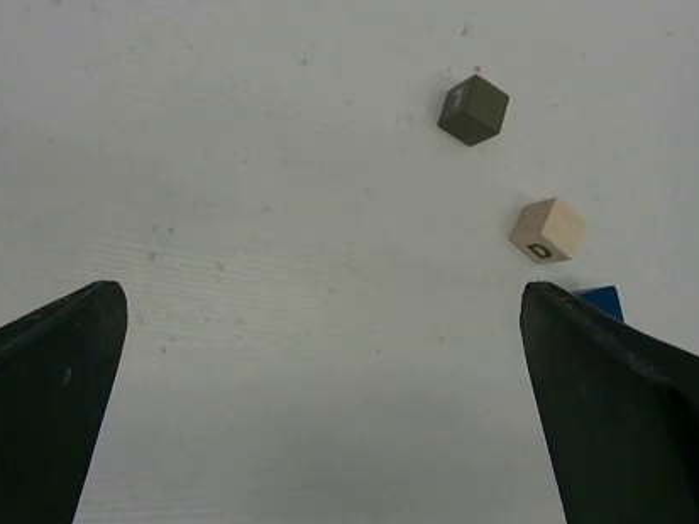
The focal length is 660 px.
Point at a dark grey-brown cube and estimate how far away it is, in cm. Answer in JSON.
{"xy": [474, 105], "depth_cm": 40.5}
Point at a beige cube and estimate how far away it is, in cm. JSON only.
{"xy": [547, 232], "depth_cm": 41.2}
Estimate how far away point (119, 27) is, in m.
0.34
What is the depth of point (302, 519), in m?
0.34
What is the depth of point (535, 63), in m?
0.48
